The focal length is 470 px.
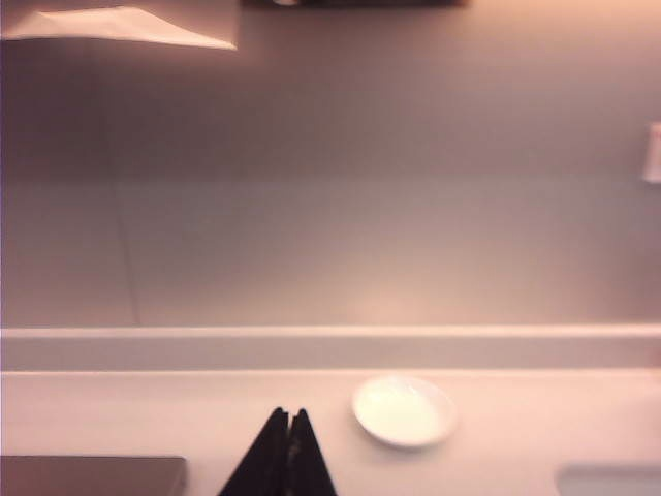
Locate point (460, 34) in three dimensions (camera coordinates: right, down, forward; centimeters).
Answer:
(12.3, -21.0, 46.8)

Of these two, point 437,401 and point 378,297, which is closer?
point 437,401

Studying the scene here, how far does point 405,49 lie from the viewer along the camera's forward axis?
0.473 m

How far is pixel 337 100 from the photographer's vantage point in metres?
0.489

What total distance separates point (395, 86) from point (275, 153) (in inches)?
5.66

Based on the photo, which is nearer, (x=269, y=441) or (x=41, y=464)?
(x=269, y=441)

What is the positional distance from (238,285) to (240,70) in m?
0.240

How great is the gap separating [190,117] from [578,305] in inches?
19.52

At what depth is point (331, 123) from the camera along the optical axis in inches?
19.57

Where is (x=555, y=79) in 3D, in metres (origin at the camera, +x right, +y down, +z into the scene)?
(0.223, -0.171, 0.482)

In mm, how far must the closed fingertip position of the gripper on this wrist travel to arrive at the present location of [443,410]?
425

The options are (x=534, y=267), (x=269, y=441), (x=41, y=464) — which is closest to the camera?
(x=269, y=441)

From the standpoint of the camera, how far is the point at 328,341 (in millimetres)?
564

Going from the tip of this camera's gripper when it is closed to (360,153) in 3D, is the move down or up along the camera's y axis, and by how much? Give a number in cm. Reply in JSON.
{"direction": "up", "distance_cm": 13.8}

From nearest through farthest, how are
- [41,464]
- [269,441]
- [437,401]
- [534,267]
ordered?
[269,441] < [41,464] < [437,401] < [534,267]

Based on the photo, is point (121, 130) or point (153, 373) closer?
point (121, 130)

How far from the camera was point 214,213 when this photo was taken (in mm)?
530

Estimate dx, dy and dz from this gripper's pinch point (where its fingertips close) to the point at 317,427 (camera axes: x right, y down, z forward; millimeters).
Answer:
(-10, 147, 385)

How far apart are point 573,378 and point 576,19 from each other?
395 millimetres

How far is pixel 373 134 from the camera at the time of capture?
0.501 meters

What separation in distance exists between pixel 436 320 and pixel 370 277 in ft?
0.329

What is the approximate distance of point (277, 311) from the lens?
1.873 feet

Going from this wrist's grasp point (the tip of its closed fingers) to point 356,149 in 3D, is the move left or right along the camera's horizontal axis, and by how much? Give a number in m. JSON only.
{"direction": "right", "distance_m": 0.031}

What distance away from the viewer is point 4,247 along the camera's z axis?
0.545 meters

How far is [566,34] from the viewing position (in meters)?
0.468

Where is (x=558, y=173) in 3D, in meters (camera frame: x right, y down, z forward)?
(0.242, -0.080, 0.515)

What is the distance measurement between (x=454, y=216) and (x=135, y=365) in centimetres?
42.2
